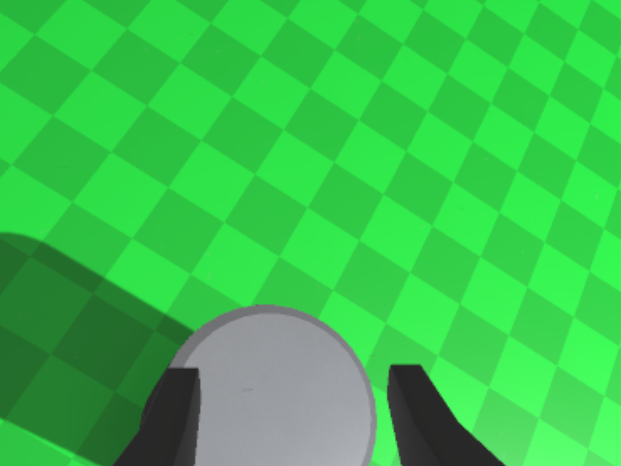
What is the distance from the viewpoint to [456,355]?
0.34 metres

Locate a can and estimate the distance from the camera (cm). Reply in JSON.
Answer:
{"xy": [276, 411], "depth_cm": 19.2}

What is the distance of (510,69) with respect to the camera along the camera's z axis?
434mm

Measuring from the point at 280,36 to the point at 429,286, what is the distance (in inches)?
6.92

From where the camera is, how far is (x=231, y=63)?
1.199 feet

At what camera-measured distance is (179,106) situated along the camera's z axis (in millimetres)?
345

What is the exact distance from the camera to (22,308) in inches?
11.07

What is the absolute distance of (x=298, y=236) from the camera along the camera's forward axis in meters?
0.34

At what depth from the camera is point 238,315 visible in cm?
20.1

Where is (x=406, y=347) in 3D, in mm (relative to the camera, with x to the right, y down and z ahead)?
(53, 63, 336)

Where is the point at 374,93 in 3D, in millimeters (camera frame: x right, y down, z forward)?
(39, -85, 390)

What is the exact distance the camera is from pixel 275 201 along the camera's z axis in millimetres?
343

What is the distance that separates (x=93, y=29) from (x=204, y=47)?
0.203ft
